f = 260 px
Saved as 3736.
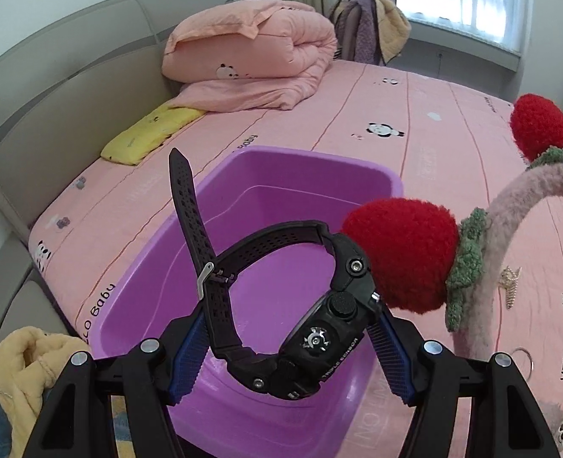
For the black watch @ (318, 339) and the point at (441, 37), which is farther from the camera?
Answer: The point at (441, 37) lies farther out.
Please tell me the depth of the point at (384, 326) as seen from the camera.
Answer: Around 8.5 centimeters.
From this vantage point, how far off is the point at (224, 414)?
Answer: About 29.3 centimeters from the camera.
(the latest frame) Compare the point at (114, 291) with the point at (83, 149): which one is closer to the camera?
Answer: Looks like the point at (114, 291).
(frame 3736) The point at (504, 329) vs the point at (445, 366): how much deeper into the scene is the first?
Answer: 24.6 centimeters, approximately.
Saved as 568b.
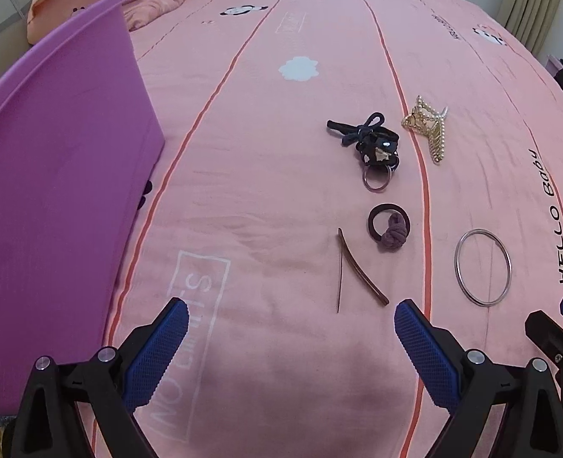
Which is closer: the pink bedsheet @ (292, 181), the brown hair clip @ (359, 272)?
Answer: That would be the brown hair clip.
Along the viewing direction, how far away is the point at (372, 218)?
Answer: 20.4 centimeters from the camera.
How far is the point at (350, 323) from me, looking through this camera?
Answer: 17.5 centimeters or so.
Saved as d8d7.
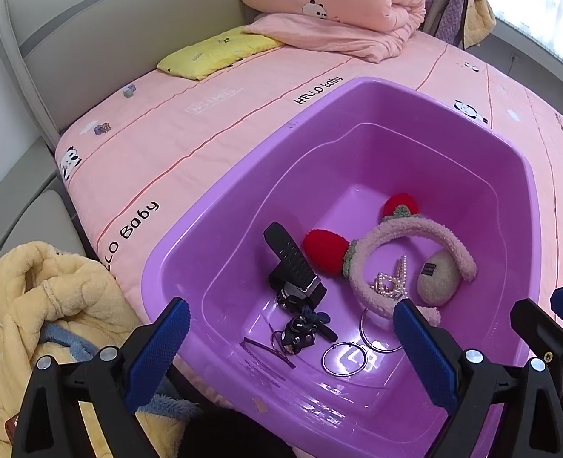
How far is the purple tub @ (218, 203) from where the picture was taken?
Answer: 17.9 centimeters, roughly.
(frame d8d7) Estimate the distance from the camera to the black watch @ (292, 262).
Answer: About 24.5 centimeters from the camera.
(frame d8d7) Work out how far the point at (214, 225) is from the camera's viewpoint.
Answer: It's about 18.6 centimeters away.
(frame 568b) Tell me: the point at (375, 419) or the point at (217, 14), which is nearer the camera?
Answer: It's the point at (375, 419).
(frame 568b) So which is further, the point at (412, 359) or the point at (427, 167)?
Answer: It would be the point at (427, 167).
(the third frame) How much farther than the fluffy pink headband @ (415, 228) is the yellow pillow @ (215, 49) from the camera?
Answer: Close to 38.9 centimeters.
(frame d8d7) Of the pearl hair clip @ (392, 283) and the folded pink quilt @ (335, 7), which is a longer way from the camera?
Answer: The folded pink quilt is the more distant one.
